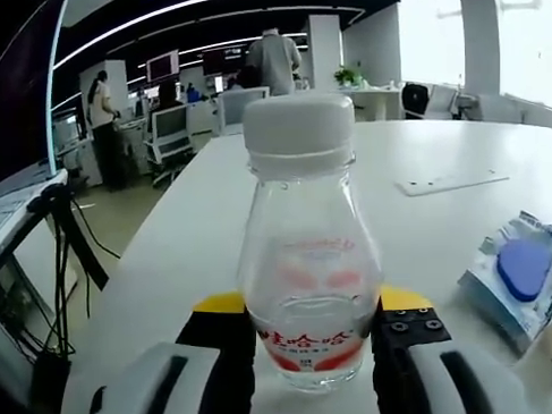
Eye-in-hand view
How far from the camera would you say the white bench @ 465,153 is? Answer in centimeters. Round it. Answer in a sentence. The range from the camera to the white bench @ 465,153 is 47 centimeters.
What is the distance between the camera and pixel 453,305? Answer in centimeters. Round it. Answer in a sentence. Pixel 453,305 lies at roughly 16 centimeters from the camera.
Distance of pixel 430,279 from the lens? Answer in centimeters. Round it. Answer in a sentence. From the lens, pixel 430,279 is about 20 centimeters away.
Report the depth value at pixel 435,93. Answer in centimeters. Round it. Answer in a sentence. From the lens, pixel 435,93 is about 175 centimeters away.
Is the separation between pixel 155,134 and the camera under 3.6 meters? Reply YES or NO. YES
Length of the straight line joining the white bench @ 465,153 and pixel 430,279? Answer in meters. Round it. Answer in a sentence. The distance of the white bench @ 465,153 from pixel 430,279 is about 0.48 meters.
